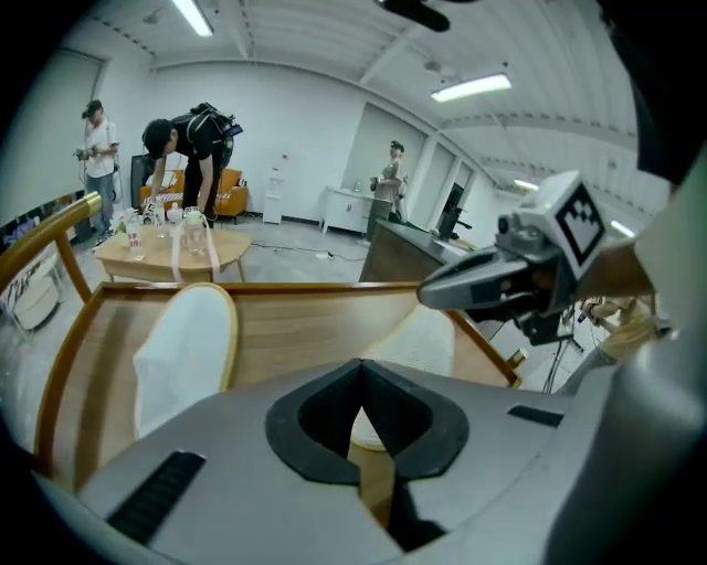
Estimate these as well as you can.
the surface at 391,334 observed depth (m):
0.22
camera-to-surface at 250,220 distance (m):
2.32
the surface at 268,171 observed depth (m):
2.09
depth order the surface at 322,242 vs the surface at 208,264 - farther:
surface at 322,242
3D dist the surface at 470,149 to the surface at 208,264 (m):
4.84
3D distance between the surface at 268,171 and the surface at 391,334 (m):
2.90
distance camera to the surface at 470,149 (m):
2.78
